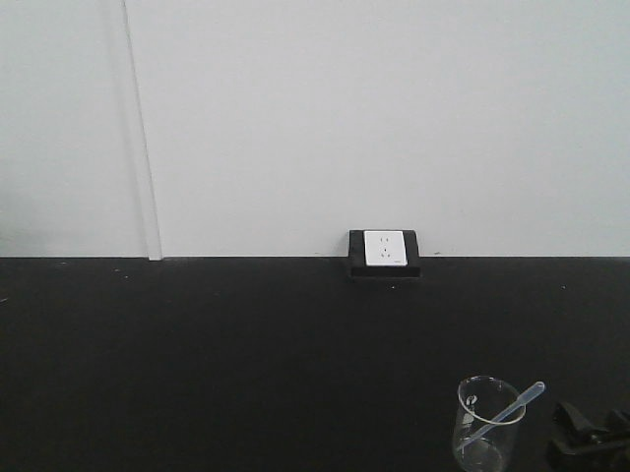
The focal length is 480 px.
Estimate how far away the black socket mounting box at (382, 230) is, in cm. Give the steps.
Actual size ≈ 15.0 cm
Opposite edges: (348, 230), (416, 229)
Apparent size = √((416 − 348)² + (230 − 229)²) = 68 px
Distance from the camera = focal length × actual size / apparent size = 480 × 15.0 / 68 = 105.9 cm
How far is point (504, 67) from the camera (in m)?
0.943
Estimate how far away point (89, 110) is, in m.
0.968
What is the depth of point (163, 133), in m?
0.987
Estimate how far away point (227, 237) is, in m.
1.084
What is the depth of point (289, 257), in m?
1.105
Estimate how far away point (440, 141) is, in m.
0.996
